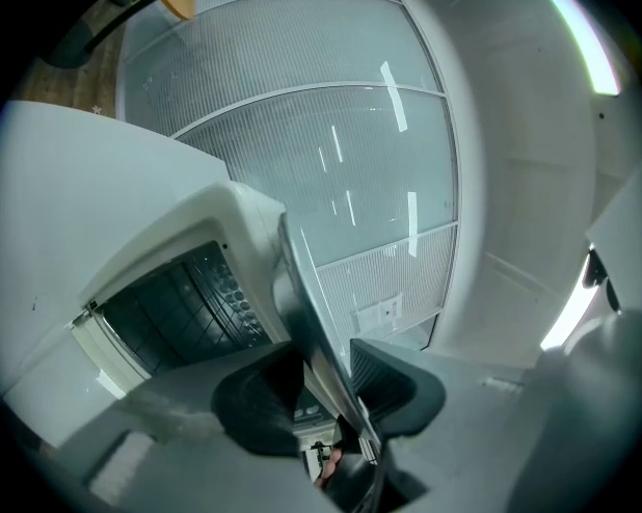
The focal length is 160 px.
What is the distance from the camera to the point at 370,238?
1012 millimetres

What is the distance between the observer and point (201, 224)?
74 millimetres

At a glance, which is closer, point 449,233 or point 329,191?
point 329,191

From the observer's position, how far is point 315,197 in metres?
0.861

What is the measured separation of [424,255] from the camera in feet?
3.812

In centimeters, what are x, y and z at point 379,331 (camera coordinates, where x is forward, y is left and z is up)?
(139.5, -57.6, -74.5)

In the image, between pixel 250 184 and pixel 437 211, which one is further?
pixel 437 211

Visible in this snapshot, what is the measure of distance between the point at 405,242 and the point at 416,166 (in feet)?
1.792

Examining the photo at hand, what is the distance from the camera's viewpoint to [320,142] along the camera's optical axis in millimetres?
754

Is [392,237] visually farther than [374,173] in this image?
Yes

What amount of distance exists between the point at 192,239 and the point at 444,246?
1604 millimetres

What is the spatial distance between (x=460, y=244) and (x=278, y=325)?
5.856 feet

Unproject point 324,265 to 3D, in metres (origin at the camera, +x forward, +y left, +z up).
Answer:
(1.021, -0.024, -0.058)

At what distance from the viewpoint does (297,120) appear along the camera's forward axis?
68.9cm

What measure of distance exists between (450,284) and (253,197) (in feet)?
6.223

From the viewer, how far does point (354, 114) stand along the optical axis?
0.713 metres

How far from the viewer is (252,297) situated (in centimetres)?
9.3
